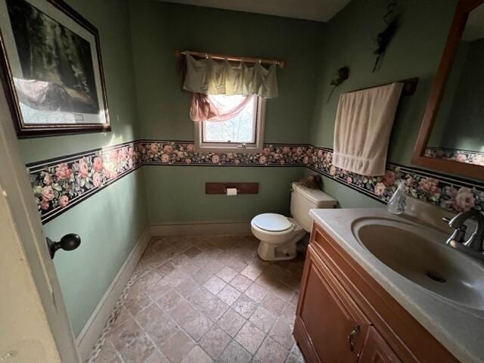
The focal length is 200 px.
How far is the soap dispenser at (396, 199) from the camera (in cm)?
112.8
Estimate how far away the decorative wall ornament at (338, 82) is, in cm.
164.8
